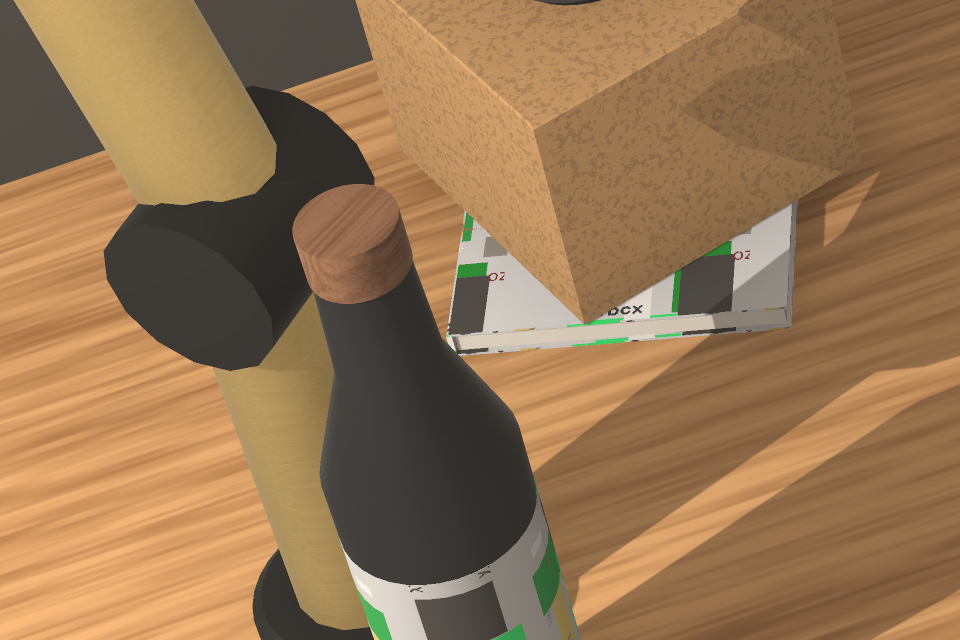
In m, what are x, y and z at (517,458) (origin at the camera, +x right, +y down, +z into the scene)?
(0.011, 0.040, 1.039)

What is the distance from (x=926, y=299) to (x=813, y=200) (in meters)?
0.070

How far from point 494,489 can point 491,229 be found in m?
0.281

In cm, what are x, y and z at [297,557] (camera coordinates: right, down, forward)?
(-5.7, 7.4, 113.0)

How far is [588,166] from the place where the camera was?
1222mm

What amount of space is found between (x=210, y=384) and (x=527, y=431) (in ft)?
0.410

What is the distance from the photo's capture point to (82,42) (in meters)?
0.996

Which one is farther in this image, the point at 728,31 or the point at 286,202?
the point at 728,31

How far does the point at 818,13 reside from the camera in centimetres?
124.1

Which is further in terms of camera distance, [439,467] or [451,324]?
[451,324]

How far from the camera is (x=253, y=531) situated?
123.8cm

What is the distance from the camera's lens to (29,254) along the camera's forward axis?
137.0 cm

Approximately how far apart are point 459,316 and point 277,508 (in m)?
0.182

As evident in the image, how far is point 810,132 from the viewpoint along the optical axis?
1270 millimetres

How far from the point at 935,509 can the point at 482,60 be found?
8.54 inches

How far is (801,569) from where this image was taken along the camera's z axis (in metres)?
1.173

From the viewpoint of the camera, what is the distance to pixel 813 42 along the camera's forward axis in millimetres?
1247

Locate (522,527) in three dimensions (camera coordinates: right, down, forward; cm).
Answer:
(1.2, 6.0, 104.9)

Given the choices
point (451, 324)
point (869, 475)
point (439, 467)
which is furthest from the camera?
point (451, 324)

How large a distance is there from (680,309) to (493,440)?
0.239 meters

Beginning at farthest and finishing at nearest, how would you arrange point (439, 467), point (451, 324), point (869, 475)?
point (451, 324) → point (869, 475) → point (439, 467)

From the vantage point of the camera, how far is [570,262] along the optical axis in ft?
4.071

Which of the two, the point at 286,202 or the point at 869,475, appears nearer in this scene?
the point at 286,202
